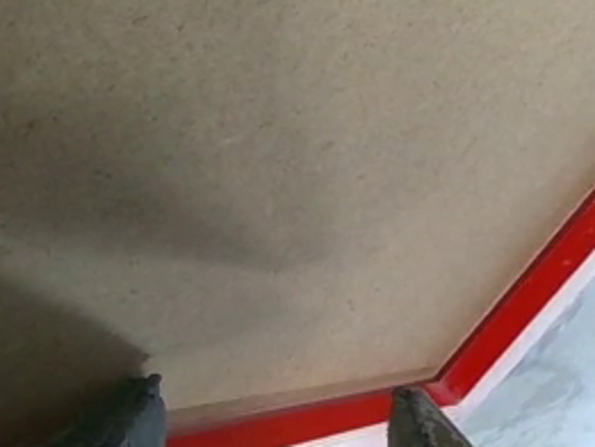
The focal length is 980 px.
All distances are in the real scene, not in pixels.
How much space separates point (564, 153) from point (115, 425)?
0.104 m

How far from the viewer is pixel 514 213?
0.190 meters

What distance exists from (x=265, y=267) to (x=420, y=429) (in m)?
0.040

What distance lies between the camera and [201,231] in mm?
130

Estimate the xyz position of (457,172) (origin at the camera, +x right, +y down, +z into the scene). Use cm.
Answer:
(2.7, -0.8, 16.3)

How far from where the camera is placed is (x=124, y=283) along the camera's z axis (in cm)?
12.8

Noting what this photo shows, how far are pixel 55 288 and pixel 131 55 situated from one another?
0.034 m

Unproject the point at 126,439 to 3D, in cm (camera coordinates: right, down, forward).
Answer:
(-2.0, 2.6, 11.6)

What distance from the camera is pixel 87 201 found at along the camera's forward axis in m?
0.112

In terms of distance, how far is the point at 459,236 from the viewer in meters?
0.183

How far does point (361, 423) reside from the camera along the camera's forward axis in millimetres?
201

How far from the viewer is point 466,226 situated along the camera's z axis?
0.596ft

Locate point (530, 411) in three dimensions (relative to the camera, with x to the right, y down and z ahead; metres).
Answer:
(0.091, 0.074, 0.379)

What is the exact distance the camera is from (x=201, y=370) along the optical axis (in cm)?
15.9

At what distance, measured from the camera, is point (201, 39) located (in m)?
0.104
